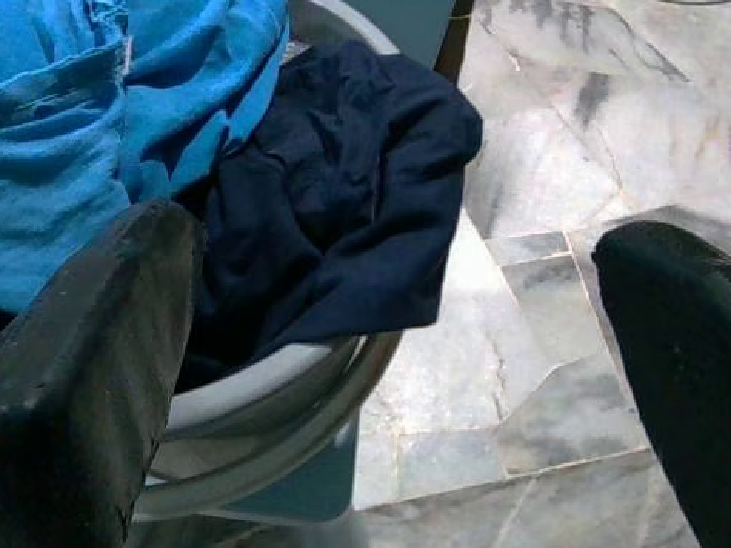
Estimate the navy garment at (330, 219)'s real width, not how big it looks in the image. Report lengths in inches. Around 5 in
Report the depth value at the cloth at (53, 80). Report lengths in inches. Around 10 in
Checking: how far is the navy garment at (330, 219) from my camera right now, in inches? Around 12 in
